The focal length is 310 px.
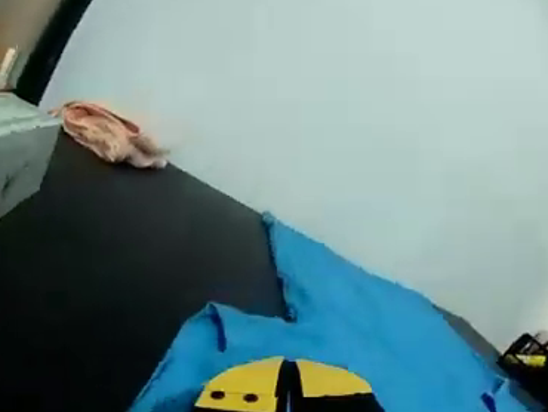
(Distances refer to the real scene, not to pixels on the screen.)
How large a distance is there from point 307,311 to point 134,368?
0.674ft

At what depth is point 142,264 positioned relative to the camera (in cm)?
22.5

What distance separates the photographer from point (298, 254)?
1.637 ft

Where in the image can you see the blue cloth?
(396, 337)

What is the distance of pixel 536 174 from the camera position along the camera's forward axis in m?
0.70

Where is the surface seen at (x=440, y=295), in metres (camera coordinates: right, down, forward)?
(0.463, 0.245, 0.758)

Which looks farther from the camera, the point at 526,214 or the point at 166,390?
the point at 526,214

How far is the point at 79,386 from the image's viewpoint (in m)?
0.10

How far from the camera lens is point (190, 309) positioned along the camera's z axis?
0.21 m

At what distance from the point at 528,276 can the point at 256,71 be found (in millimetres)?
1036

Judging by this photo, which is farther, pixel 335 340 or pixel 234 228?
pixel 234 228

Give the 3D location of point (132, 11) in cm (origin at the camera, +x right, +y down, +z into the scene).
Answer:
(-32.3, -44.6, 56.0)

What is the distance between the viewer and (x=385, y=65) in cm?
63.1

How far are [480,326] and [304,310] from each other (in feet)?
2.81

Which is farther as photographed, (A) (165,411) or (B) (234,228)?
(B) (234,228)

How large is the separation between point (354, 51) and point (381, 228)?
0.41 meters

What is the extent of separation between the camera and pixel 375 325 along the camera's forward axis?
36.6 cm

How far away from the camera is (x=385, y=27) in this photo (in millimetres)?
611
